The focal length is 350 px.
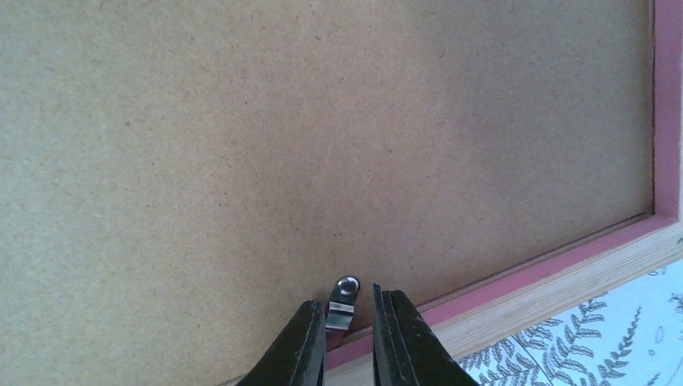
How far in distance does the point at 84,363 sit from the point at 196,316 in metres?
0.031

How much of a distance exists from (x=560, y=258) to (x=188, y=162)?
0.112m

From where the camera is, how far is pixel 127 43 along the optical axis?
0.075 m

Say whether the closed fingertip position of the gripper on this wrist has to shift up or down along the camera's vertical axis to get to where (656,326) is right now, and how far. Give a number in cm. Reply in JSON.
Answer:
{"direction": "down", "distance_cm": 2.3}

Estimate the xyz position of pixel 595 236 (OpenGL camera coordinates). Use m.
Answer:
(0.084, -0.013, -0.113)

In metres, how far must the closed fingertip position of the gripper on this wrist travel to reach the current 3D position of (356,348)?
0.009

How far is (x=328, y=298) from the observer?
3.89 inches

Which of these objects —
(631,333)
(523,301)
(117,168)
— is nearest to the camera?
(117,168)

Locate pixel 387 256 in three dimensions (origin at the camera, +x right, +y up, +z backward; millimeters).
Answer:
(13, -17, -100)

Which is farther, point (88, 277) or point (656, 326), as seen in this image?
point (656, 326)

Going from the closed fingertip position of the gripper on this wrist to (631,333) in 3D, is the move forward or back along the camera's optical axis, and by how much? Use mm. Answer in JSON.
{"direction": "forward", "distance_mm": 51}

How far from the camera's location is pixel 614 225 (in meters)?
0.115

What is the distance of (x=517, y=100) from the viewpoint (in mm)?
98

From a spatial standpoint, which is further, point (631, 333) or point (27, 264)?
point (631, 333)

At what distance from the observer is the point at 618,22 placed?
0.099 m

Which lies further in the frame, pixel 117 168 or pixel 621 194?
pixel 621 194

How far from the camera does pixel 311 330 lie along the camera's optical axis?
0.070 metres

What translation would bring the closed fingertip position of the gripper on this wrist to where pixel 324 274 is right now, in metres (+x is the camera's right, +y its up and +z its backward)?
(-0.007, 0.012, -0.002)

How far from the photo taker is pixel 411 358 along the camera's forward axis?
5.8 cm

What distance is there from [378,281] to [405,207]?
0.91 inches

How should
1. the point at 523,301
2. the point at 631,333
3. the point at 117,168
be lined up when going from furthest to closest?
the point at 631,333, the point at 523,301, the point at 117,168

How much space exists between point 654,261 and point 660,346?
2.87 inches

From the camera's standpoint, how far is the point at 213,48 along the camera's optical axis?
0.258 ft

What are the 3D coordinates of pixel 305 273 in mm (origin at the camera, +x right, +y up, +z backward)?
(-10, -21, -96)

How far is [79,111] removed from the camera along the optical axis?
0.076 metres

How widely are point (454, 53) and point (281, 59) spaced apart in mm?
45
